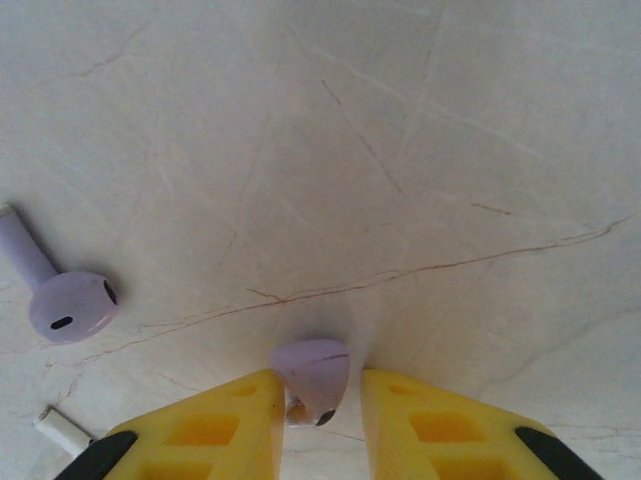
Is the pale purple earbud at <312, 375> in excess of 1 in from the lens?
yes
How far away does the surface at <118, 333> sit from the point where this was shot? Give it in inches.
It's roughly 3.8 in from the lens.
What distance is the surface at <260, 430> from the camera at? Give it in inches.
That's 2.5 in.
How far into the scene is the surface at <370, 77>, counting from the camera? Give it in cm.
I'd say 5.8 cm.
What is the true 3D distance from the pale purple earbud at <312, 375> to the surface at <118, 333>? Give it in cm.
About 5.1 cm, straight-line.
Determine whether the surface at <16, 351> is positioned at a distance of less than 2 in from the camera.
no
